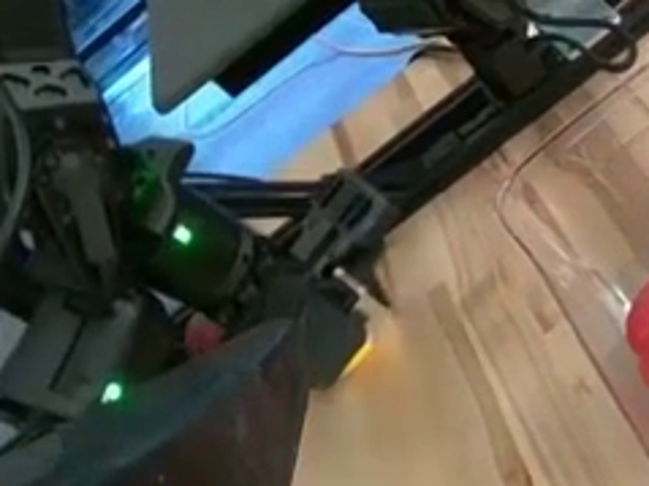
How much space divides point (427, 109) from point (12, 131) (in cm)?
38.3

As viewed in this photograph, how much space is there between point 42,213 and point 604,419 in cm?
29.7

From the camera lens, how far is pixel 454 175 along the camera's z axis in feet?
2.206

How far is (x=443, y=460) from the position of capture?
1.739ft

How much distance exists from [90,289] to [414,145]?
0.329 meters

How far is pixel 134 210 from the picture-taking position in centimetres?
48.3

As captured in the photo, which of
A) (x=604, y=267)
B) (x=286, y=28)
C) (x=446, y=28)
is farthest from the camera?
(x=286, y=28)

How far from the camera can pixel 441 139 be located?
27.11 inches

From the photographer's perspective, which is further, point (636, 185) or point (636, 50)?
point (636, 50)

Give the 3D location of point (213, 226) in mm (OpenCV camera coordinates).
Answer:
(-56, -9, 507)

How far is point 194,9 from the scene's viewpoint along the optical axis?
3.516ft

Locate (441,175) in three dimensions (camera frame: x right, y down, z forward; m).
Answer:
(0.090, -0.052, 0.672)

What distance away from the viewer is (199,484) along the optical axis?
0.085m

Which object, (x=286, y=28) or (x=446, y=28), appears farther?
(x=286, y=28)

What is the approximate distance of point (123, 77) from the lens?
133.99 inches

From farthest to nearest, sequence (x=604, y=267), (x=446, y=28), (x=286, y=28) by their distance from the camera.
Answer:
1. (x=286, y=28)
2. (x=446, y=28)
3. (x=604, y=267)

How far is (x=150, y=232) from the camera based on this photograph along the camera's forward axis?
483 mm

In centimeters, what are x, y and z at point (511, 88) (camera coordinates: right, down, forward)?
(13.9, -11.6, 64.5)

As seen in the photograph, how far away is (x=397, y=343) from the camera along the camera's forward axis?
618 mm

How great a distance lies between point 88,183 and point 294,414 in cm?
35.8

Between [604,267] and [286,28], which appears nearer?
[604,267]

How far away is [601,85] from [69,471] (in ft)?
1.990

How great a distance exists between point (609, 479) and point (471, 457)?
0.310ft
